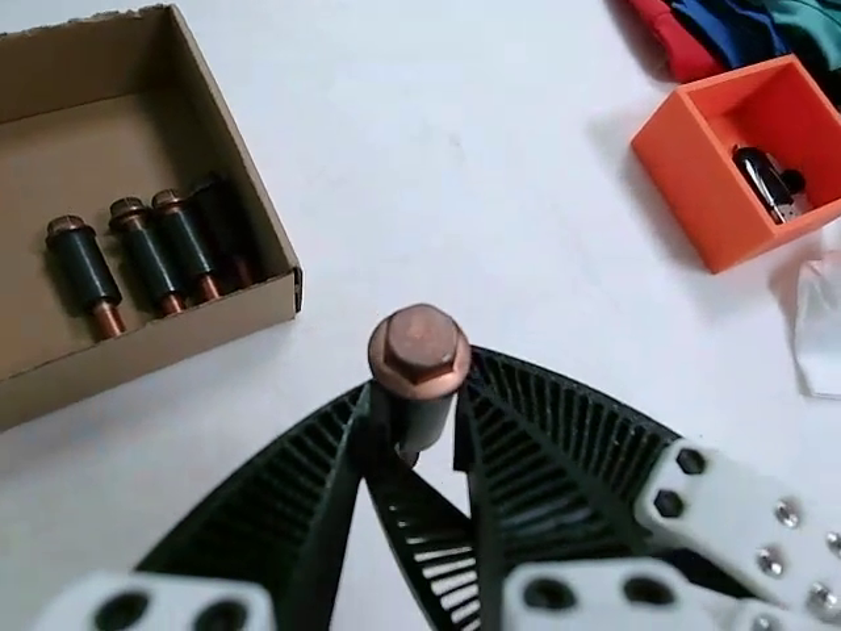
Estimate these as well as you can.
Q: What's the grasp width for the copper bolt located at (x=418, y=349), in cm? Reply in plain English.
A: It measures about 2.0 cm.
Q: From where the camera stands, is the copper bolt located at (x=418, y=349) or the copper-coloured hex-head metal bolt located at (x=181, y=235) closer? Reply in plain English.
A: Closer: the copper bolt
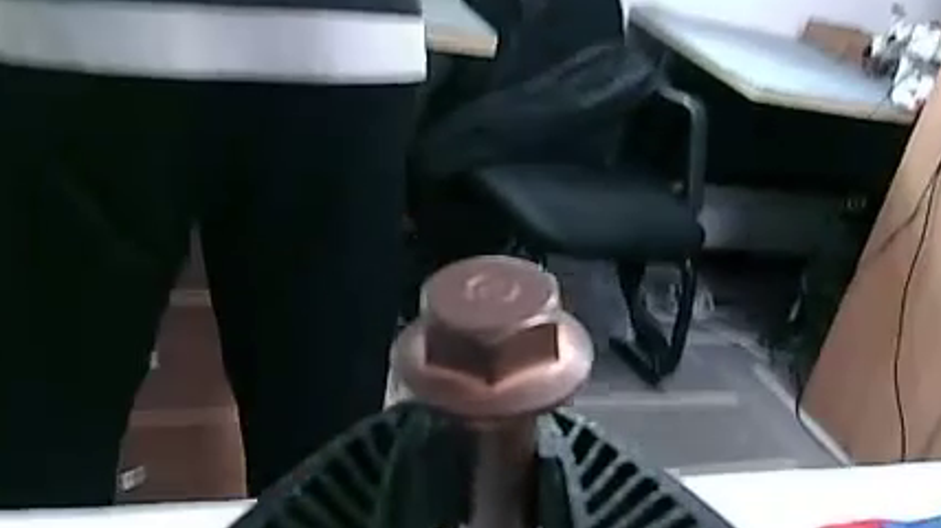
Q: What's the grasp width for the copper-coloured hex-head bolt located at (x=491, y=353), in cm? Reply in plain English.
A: It measures about 2.1 cm.
